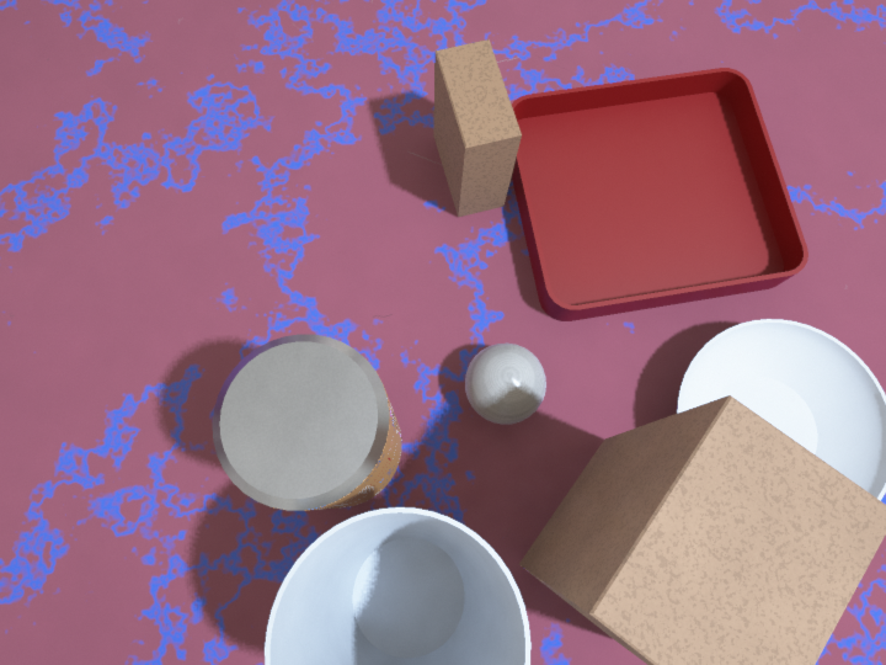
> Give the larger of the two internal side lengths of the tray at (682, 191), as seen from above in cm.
14.8 cm.
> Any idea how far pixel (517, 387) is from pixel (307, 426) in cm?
12.3 cm.
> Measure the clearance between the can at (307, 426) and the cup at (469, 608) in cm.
0.8 cm.
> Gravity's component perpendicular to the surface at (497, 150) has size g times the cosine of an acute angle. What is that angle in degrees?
90 degrees.
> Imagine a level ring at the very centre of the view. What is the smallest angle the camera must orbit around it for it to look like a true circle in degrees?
15 degrees.
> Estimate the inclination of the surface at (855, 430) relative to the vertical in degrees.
51 degrees.
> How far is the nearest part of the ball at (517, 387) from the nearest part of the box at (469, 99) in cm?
8.8 cm.
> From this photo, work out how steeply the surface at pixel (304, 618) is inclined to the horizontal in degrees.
83 degrees.
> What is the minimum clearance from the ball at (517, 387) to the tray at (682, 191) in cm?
3.2 cm.
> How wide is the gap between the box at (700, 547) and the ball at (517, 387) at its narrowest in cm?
4.1 cm.
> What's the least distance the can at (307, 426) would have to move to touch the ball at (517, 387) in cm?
4.0 cm.
